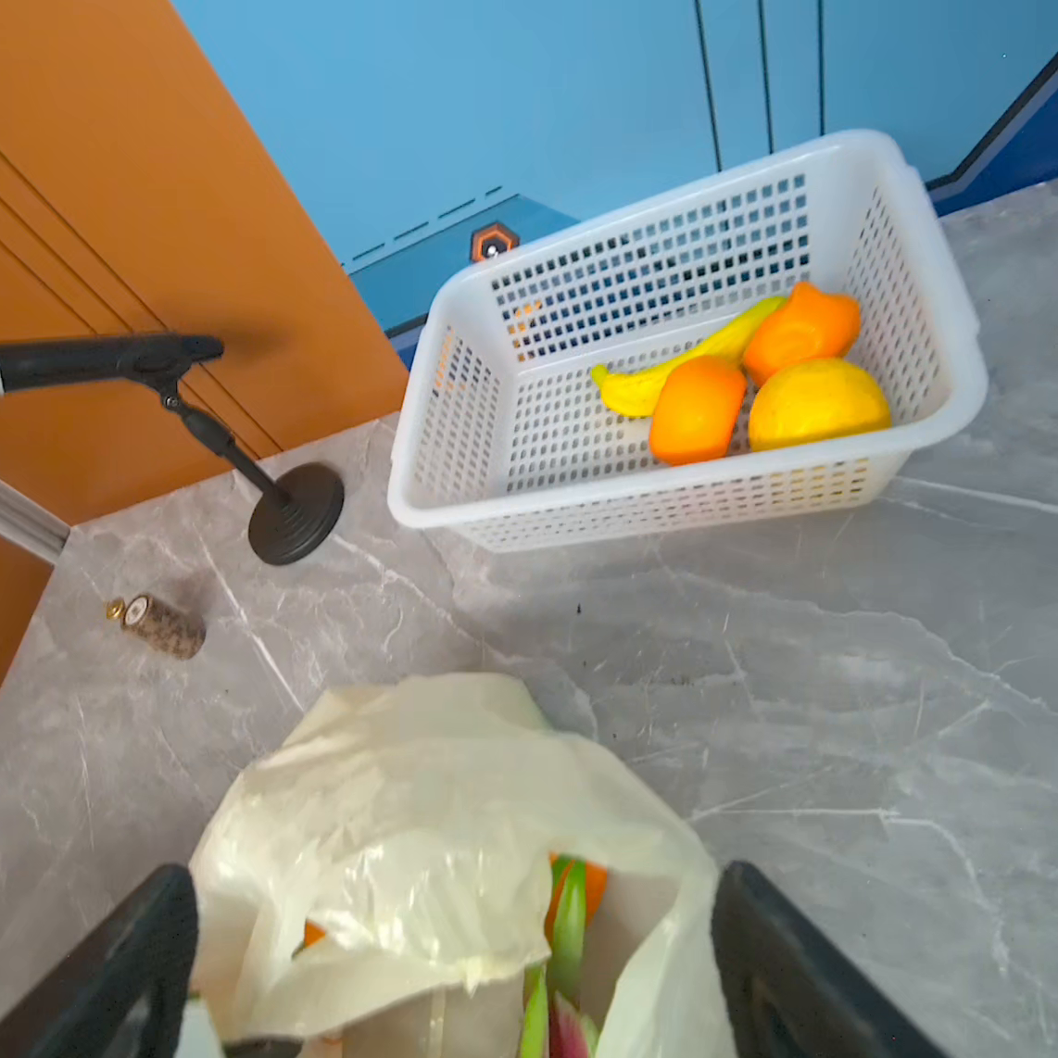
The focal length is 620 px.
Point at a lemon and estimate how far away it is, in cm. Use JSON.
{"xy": [817, 404], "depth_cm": 36.5}
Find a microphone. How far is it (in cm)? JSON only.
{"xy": [18, 364], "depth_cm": 45.8}
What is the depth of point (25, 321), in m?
0.64
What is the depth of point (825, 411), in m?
0.36
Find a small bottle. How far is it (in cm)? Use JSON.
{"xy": [161, 623], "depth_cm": 59.8}
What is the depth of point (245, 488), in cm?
74.0
